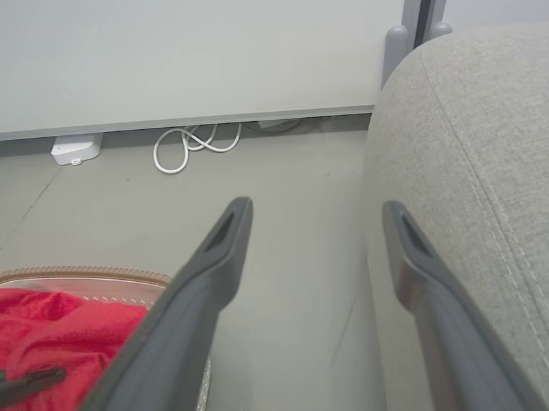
(1) Work out how much farther the spot at pixel (248, 179) lies from the camera than the spot at pixel (243, 395) does.
A. 55.3 cm
B. 26.2 cm
C. 12.4 cm
Solution: B
(2) Tell me the distance from the viewpoint to the spot at pixel (391, 67).
A. 127.2 cm
B. 60.6 cm
Solution: B
(3) Tell me whether the spot at pixel (535, 174) is closer to the camera than the spot at pixel (286, 300).
A. Yes
B. No
Solution: A
(4) More than 40 cm between the camera and the spot at pixel (231, 25)?
A. No
B. Yes
Solution: B
(5) I need the actual distance from the spot at pixel (248, 179) to the spot at pixel (535, 174), not the on-screen one.
A. 34.2 cm
B. 57.5 cm
Solution: B
(6) what depth is the spot at pixel (541, 319) at
A. 12.2 cm
B. 4.9 cm
C. 7.8 cm
D. 19.2 cm
Solution: A
(7) How far off is the spot at pixel (391, 67) from the spot at pixel (243, 395)?
A. 154.0 cm
B. 60.1 cm
C. 96.2 cm
D. 37.6 cm
Solution: B
